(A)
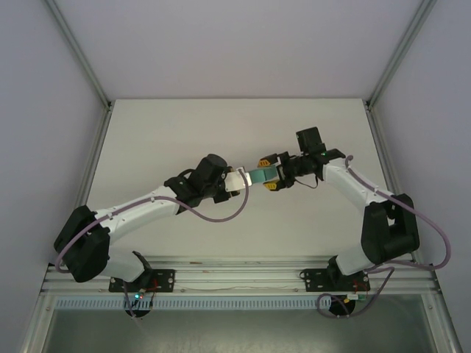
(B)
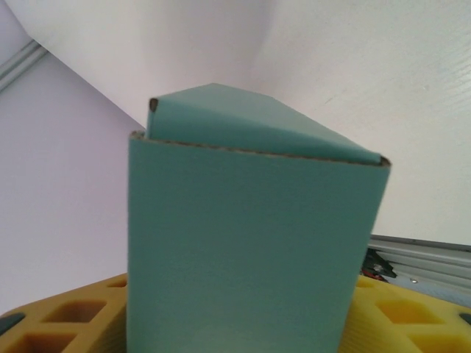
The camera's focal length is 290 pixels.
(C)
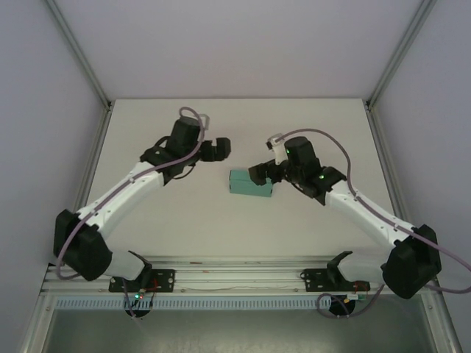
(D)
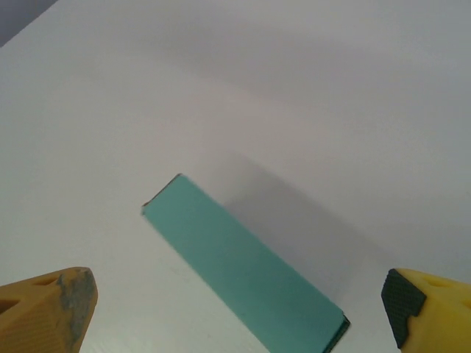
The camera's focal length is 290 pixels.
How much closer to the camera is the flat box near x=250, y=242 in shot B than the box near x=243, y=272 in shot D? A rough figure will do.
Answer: 5in
